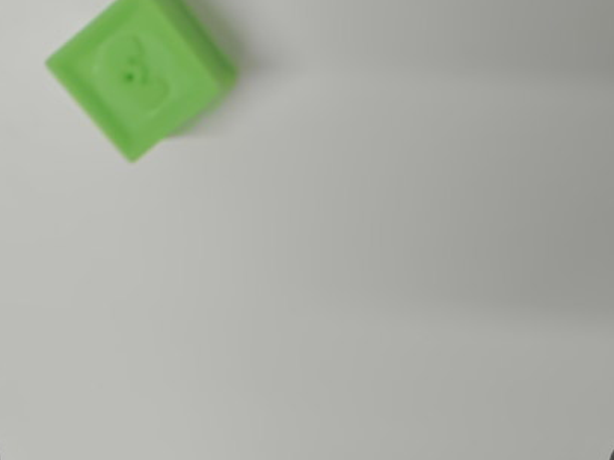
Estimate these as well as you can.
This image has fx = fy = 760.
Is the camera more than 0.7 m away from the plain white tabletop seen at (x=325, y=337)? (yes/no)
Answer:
no
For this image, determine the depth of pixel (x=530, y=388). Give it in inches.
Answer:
The camera is 16.7 in from pixel (x=530, y=388).
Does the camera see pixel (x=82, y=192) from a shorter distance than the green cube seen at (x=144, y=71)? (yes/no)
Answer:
no
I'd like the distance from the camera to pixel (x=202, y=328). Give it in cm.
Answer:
I'd say 42.4 cm.
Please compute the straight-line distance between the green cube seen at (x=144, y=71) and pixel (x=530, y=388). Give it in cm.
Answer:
I get 26.5 cm.
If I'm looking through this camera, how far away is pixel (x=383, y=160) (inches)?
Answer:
Its depth is about 15.4 in.
